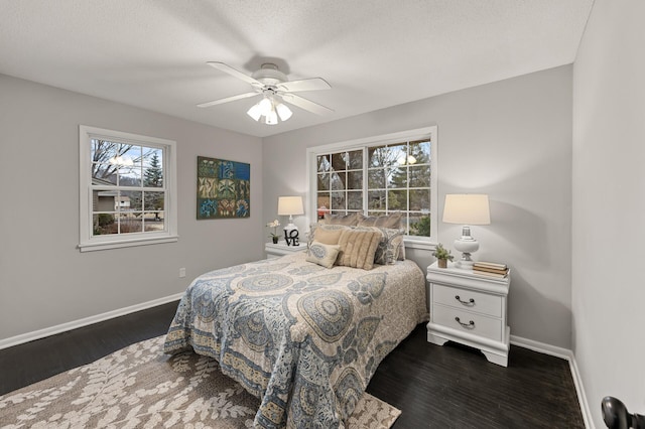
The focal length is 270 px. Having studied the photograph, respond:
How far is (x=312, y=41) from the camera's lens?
6.51 ft

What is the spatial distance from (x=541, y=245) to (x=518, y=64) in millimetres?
1573

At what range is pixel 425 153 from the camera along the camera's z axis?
3.17m

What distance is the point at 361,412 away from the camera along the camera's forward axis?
1690mm

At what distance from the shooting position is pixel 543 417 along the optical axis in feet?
5.49

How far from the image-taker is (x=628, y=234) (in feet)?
3.33

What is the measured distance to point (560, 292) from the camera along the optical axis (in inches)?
92.1

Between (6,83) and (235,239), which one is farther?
(235,239)

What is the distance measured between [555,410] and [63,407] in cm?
315

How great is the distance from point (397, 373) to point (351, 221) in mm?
1704

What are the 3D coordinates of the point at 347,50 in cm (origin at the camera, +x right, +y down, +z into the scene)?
(19, -127, 211)

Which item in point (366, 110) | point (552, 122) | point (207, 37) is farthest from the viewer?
point (366, 110)

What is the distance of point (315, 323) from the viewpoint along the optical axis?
5.25 feet

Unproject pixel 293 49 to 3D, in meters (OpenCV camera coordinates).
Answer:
(-0.22, -1.26, 2.08)

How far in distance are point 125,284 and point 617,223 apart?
4.26 metres

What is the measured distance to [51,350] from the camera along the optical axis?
7.98ft

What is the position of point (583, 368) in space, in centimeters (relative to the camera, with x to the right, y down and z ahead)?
(174, 102, 181)

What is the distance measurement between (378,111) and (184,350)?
10.9ft

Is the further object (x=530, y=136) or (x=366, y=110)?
(x=366, y=110)

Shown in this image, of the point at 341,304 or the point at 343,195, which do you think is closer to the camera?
the point at 341,304

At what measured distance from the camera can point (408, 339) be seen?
104 inches

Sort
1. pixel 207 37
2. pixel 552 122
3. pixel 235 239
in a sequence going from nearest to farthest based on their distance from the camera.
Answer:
pixel 207 37, pixel 552 122, pixel 235 239

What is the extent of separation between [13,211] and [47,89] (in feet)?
4.10
